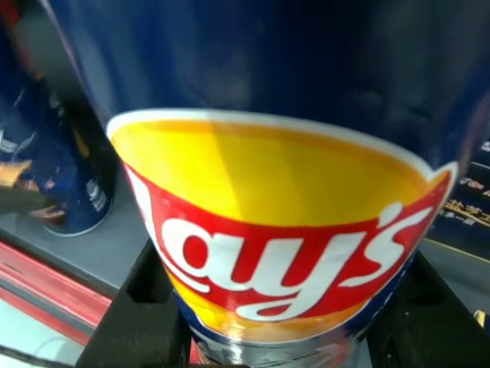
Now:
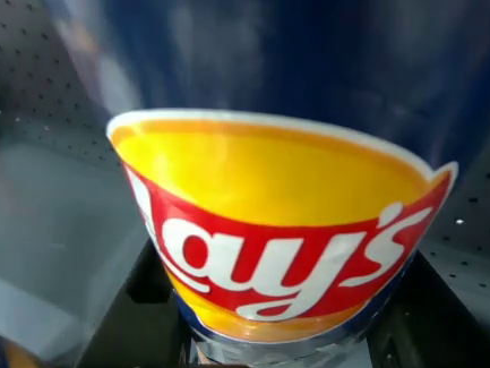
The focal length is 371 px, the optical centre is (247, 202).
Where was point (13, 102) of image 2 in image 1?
out of view
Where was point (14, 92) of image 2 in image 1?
out of view
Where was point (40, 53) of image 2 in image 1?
out of view
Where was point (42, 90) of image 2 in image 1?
out of view
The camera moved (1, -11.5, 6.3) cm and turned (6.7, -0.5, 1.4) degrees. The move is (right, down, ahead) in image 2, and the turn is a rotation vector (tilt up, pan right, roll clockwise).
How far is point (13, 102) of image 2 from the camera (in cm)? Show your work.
Match in image 1: out of view, so can't triangulate
Depth by eye ≈ 42.2 cm
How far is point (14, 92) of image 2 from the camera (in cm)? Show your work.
Match in image 1: out of view, so can't triangulate
Depth by eye ≈ 40.8 cm
